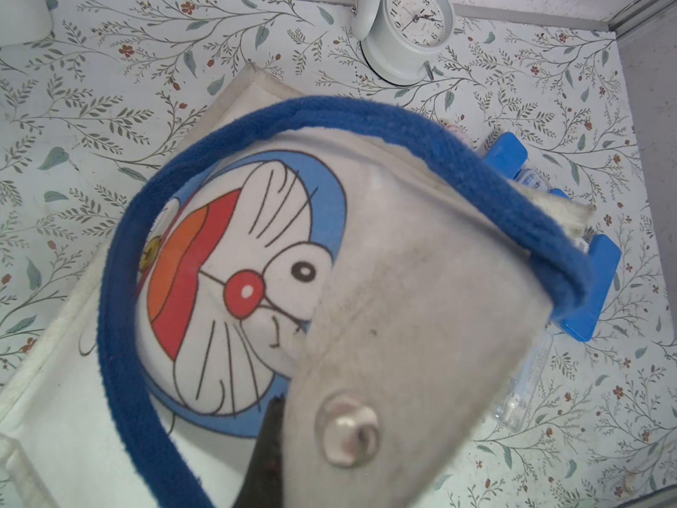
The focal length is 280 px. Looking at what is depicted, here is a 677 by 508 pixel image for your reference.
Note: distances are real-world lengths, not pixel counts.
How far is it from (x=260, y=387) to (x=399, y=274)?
0.07m

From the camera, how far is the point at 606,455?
1.576ft

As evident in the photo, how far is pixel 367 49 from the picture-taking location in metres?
0.38

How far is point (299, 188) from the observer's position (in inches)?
4.70

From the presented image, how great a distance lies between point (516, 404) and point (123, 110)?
60.6 centimetres

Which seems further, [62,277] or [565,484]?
[565,484]

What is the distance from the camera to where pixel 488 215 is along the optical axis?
0.09 m

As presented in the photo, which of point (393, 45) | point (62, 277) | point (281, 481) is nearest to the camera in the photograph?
point (281, 481)

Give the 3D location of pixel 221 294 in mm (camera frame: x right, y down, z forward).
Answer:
(-51, 16, 117)

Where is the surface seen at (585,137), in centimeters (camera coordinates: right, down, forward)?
(38.7, -17.4, 52.0)

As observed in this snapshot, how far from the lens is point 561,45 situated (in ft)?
1.71

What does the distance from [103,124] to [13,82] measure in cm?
9.5

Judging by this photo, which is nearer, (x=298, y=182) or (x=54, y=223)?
(x=298, y=182)

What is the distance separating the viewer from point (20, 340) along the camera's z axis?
0.23 meters

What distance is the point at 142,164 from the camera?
284 mm

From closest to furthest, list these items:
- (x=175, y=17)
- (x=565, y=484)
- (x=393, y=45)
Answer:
(x=175, y=17), (x=393, y=45), (x=565, y=484)

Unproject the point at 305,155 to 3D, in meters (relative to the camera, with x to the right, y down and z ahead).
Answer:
(-0.015, -0.040, 0.123)

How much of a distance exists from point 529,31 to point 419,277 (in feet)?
1.97

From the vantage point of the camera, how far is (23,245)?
0.24 meters

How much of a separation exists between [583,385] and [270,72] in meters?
0.60

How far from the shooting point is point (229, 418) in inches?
4.24

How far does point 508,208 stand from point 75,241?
14.29 inches

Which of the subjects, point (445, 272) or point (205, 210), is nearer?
point (445, 272)
